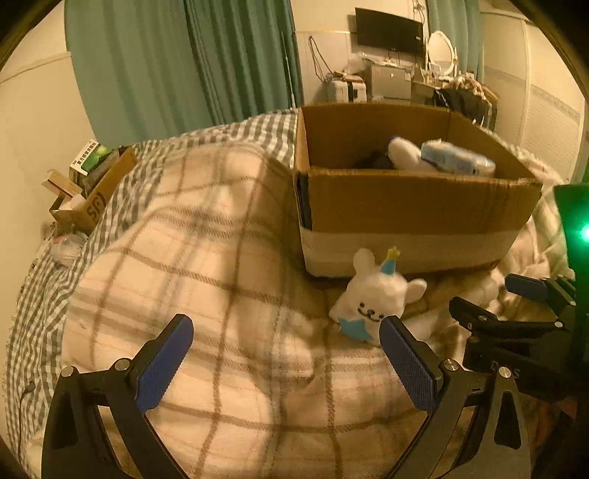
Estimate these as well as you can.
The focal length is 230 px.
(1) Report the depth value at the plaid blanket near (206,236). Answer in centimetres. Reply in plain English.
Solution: In camera coordinates, the plaid blanket near (206,236) has a depth of 18.8 cm.
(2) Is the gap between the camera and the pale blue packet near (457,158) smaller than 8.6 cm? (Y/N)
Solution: N
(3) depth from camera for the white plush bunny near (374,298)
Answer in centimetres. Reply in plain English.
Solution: From the viewpoint of this photo, the white plush bunny near (374,298) is 13.6 cm away.
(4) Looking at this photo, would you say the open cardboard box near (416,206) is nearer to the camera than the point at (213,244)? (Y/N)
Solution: Y
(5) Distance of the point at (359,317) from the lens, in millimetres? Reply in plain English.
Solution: The estimated depth of the point at (359,317) from the camera is 146 mm.
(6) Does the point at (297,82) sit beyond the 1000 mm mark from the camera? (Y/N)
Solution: Y
